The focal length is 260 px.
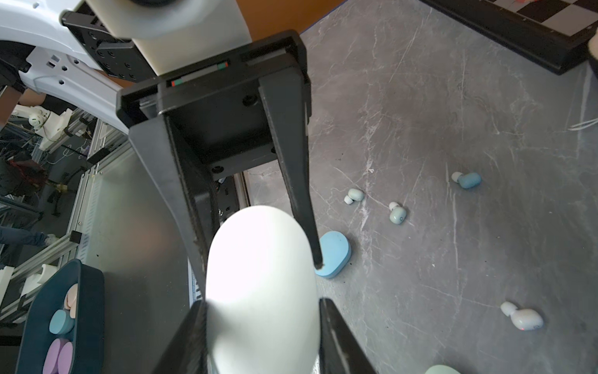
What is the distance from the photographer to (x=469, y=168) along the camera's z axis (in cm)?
35.4

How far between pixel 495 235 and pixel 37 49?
22.94 inches

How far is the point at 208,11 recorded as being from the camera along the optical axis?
8.4 cm

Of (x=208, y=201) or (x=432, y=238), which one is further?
(x=432, y=238)

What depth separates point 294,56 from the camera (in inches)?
5.01

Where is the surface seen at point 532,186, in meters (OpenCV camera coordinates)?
(0.251, -0.004, 0.324)

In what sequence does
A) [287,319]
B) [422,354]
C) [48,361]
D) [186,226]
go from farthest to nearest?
[48,361] > [422,354] > [186,226] > [287,319]

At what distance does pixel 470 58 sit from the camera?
0.412 meters

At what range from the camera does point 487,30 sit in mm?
412

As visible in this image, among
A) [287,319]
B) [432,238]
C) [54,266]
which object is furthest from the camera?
[54,266]

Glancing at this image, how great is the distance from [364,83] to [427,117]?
127 millimetres

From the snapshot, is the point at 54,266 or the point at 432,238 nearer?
the point at 432,238

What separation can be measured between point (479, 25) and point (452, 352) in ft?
1.378

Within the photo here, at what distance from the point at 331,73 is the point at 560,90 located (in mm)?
314

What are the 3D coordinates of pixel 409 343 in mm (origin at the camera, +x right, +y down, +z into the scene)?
(113, 153, 310)

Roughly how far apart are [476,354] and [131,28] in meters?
0.365

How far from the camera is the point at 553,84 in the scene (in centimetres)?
35.6

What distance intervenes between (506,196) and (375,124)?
181mm

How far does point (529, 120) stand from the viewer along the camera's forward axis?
350 mm

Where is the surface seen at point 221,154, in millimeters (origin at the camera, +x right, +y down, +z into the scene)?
(-48, -19, 155)

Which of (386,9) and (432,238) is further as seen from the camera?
(386,9)

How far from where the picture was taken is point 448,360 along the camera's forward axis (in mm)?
294

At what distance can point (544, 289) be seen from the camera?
0.949 ft
